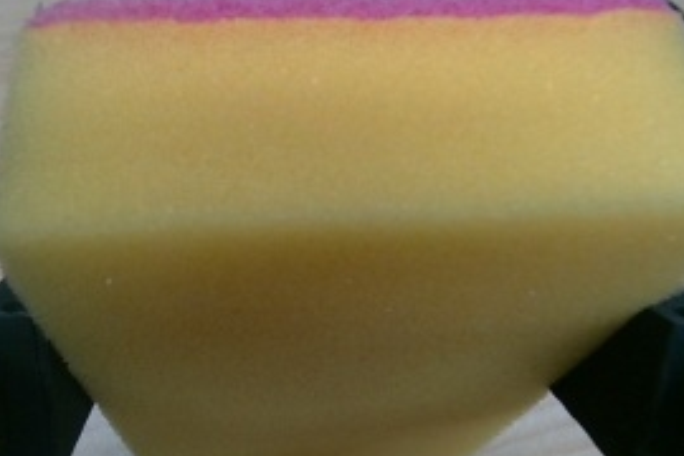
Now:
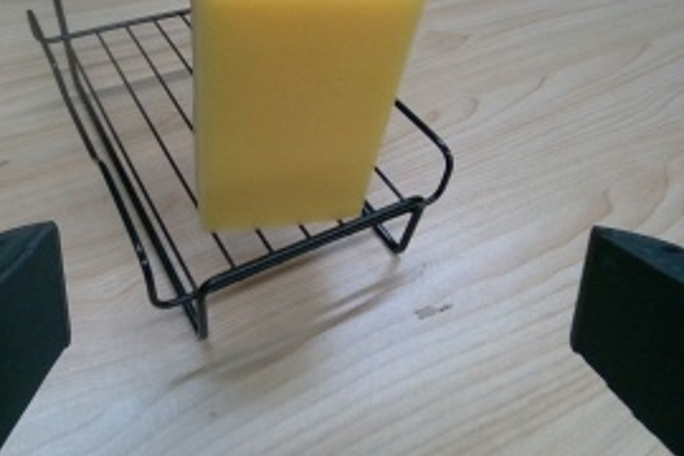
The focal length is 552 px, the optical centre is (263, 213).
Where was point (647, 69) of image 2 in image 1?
out of view
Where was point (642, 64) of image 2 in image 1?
out of view
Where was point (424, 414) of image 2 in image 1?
out of view
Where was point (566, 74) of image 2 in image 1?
out of view
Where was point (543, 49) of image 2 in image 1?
out of view
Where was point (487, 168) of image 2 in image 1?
out of view
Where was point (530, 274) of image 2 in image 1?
out of view
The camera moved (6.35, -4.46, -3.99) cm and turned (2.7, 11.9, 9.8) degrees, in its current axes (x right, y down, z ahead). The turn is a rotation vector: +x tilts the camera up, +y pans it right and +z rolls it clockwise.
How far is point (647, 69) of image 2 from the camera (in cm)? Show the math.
Same point in image 1: out of view, so can't triangulate
Depth by eye ≈ 40.1 cm
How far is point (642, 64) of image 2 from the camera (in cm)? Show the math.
Same point in image 1: out of view, so can't triangulate
Depth by eye ≈ 40.3 cm
